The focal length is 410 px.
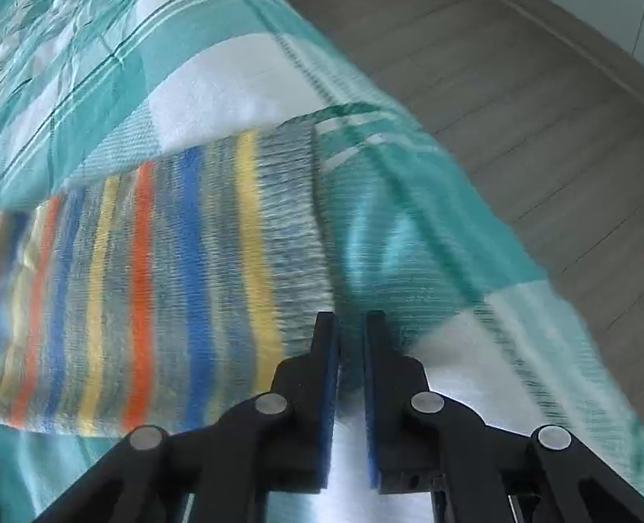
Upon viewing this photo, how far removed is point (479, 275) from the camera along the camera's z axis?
0.115 m

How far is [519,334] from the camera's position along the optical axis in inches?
4.09

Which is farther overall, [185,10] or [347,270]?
[185,10]

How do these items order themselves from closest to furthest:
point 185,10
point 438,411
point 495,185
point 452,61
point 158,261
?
point 438,411, point 158,261, point 185,10, point 495,185, point 452,61

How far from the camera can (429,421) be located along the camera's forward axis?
73mm

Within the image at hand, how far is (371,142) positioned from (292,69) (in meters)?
0.057

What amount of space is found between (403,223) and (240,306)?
2.33 inches

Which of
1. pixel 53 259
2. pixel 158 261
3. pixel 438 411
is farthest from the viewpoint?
pixel 53 259

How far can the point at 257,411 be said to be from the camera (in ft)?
0.252

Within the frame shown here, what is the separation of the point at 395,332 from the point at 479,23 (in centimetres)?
97.7

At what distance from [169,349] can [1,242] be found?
0.177 metres

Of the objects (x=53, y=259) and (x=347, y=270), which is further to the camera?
(x=53, y=259)

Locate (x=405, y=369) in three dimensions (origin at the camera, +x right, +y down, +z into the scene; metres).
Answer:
(0.020, 0.026, 0.094)

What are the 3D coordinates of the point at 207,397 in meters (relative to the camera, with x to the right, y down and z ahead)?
(-0.039, 0.047, 0.130)

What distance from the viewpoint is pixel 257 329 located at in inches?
5.05

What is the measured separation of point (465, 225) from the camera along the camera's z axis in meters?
0.128

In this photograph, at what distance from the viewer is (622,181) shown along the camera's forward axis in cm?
57.3

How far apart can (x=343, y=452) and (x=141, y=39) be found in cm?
25.5

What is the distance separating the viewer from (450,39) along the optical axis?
0.810 metres

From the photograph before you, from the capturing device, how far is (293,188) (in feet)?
0.453

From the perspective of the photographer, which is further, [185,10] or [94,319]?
[185,10]

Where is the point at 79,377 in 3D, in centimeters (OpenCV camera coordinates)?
(-10.6, 5.3, 15.0)
